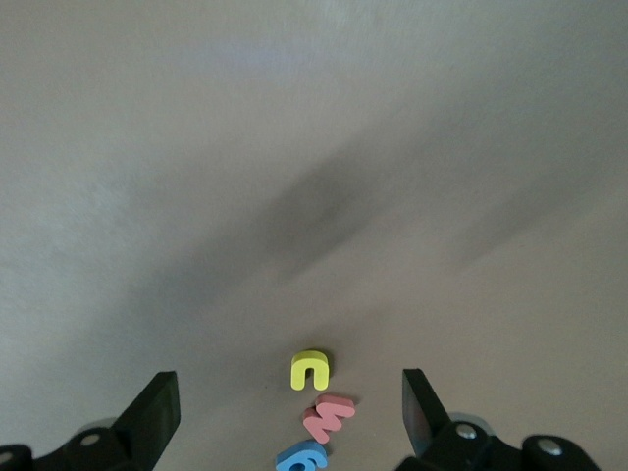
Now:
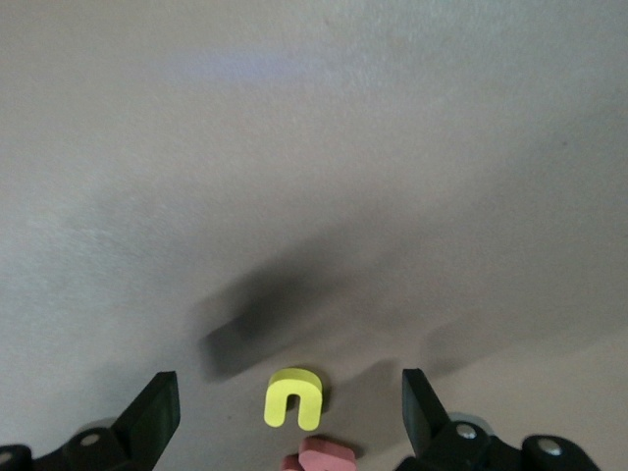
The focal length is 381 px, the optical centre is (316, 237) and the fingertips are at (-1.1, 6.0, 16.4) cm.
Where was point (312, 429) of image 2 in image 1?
[324, 389]
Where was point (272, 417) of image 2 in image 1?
[296, 384]
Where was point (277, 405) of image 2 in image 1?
[299, 376]
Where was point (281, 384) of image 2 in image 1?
[300, 362]
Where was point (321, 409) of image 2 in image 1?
[329, 375]
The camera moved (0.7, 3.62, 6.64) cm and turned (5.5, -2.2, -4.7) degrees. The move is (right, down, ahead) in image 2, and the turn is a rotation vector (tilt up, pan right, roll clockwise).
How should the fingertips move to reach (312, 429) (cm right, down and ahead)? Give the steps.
In image 1: (324, 389)
Lens distortion: small
With the camera's turn undone = (324, 389) rotated by (-5.5, 2.2, 4.7) degrees = (325, 434)
Disparity in x = 325 − 312 = 13 px
Pixels from centre = 325 − 316 = 9 px
Depth = (focal length × move right − pixels from centre × move ahead) ÷ disparity = (381 × 0.7 − 9 × 6.64) ÷ 13 = (266.7 − 59.76) ÷ 13 = 206.94 ÷ 13 = 15.9 cm
Right of the camera = (x − centre x) × depth ÷ focal length = (312 − 316) × 15.9 ÷ 381 = -0.2 cm
Down from the camera = (y − centre y) × depth ÷ focal length = (429 − 237) × 15.9 ÷ 381 = 8.0 cm
From the fingertips = (right, down, depth) − fingertips = (-0.2, 8.0, 15.9) − (-1.1, 6.0, 16.4) = (0.9, 2.0, -0.5) cm
Would the fingertips close on that exact spot? no
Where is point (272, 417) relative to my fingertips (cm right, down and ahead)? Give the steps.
In image 1: (296, 384)
Lens distortion: small
With the camera's turn undone = (296, 384) rotated by (-5.5, 2.2, 4.7) degrees = (296, 426)
Disparity in x = 296 − 272 = 24 px
Pixels from centre = 296 − 316 = -20 px
Depth = (focal length × move right − pixels from centre × move ahead) ÷ disparity = (381 × 0.7 − (-20) × 6.64) ÷ 24 = (266.7 − (-132.8)) ÷ 24 = 399.5 ÷ 24 = 16.6 cm
Right of the camera = (x − centre x) × depth ÷ focal length = (272 − 316) × 16.6 ÷ 381 = -1.9 cm
Down from the camera = (y − centre y) × depth ÷ focal length = (417 − 237) × 16.6 ÷ 381 = 7.8 cm
From the fingertips = (right, down, depth) − fingertips = (-1.9, 7.8, 16.6) − (-1.1, 6.0, 16.4) = (-0.8, 1.8, 0.2) cm
Would the fingertips close on that exact spot? no
